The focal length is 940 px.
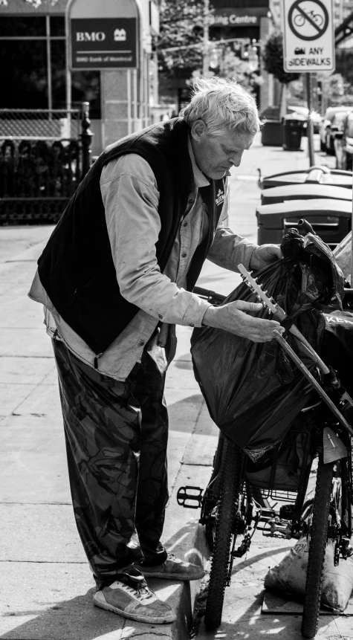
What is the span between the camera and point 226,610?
142 inches

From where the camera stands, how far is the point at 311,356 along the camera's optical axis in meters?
3.11

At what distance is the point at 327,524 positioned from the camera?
325cm

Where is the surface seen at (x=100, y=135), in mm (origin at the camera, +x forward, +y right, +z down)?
(22891, -1848, -4493)

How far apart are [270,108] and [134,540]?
55287mm

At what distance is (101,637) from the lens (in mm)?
3076

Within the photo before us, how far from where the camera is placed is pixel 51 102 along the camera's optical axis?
23.3 meters

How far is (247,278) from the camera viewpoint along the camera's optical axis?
297cm

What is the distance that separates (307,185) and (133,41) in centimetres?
584

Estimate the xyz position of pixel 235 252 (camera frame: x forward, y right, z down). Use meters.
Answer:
(3.62, 0.23, -0.26)

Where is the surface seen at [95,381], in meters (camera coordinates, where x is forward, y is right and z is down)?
(3.21, -0.28, 0.21)

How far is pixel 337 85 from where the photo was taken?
76.8 metres

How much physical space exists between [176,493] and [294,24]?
658cm

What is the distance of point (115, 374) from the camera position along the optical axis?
3.15 m

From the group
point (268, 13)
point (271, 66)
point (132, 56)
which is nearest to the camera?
point (132, 56)

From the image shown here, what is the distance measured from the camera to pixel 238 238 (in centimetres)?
369

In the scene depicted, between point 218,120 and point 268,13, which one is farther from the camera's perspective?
point 268,13

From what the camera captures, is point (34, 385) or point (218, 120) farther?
point (34, 385)

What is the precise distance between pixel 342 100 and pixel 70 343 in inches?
2271

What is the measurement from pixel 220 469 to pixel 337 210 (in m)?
3.59

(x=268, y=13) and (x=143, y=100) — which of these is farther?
(x=268, y=13)

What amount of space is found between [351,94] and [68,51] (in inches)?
2433

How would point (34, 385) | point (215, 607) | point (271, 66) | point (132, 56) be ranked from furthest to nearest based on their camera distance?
point (271, 66) → point (132, 56) → point (34, 385) → point (215, 607)
